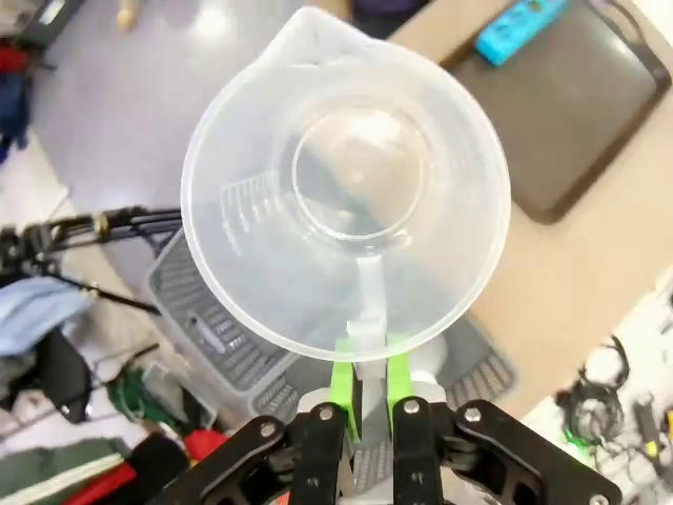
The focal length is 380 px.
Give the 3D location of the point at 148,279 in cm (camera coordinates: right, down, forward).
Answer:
(-27.5, 3.0, 50.7)

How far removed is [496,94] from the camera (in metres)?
0.503

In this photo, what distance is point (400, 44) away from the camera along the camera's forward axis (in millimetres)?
523

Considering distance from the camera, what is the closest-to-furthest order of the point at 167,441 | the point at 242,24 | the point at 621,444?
the point at 621,444 < the point at 167,441 < the point at 242,24

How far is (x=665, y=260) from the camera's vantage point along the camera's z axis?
47.8cm

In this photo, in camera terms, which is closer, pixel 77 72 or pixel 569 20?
pixel 569 20

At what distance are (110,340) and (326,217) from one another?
2.085m

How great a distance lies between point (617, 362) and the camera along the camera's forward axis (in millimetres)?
632

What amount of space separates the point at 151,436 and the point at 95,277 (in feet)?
3.027

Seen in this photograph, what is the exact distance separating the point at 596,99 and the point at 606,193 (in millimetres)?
151

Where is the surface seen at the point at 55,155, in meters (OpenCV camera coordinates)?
(-1.678, -0.609, 1.761)

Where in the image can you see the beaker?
(345, 184)

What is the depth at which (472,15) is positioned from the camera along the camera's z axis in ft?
1.622

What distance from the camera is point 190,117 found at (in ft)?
5.139

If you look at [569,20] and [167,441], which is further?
[167,441]

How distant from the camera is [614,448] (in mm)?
606

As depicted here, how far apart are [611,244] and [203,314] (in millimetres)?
654

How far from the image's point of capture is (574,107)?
1.575ft
